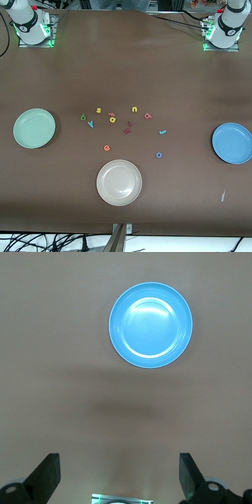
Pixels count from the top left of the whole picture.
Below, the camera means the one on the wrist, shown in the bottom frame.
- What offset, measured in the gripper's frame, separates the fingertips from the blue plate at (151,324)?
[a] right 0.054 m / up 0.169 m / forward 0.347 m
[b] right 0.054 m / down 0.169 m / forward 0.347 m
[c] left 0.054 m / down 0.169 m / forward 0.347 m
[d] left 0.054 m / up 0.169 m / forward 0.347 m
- a
